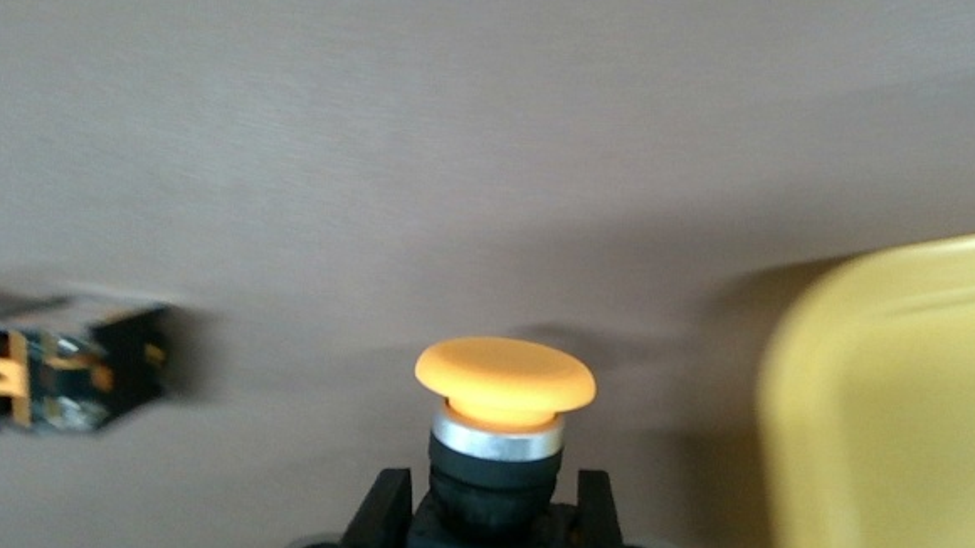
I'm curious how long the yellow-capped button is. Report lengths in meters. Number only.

0.034

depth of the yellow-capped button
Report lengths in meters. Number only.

0.125

